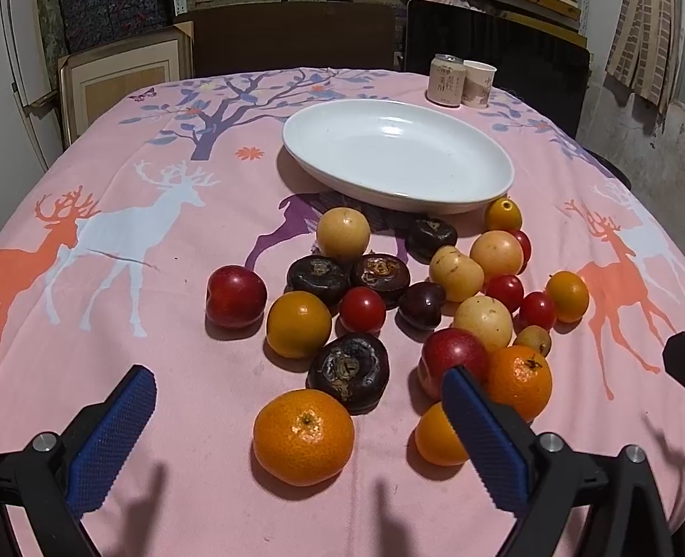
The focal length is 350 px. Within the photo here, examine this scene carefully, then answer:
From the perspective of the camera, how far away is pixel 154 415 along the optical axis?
0.541 ft

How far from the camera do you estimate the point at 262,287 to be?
0.209 m

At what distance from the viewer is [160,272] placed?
0.787ft

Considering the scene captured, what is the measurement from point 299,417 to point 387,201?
191 mm

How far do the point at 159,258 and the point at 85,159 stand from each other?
0.258 m

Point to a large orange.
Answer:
(303,436)

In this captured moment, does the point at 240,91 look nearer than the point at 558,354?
No

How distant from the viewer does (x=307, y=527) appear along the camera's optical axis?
0.137 m

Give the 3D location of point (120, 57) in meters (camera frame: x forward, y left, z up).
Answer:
(1.006, 0.881, 0.922)

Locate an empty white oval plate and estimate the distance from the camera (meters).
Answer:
(397, 161), 0.377 meters

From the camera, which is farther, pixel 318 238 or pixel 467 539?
pixel 318 238

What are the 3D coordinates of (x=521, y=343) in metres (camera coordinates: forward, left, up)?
(0.201, -0.116, -0.041)

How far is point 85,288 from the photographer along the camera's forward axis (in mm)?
220

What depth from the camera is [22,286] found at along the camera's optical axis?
0.676ft

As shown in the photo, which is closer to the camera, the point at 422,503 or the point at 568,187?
the point at 422,503

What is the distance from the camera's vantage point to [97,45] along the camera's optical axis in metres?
0.984

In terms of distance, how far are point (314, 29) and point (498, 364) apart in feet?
4.681

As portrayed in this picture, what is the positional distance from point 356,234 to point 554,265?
0.192 metres

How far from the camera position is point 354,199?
322mm
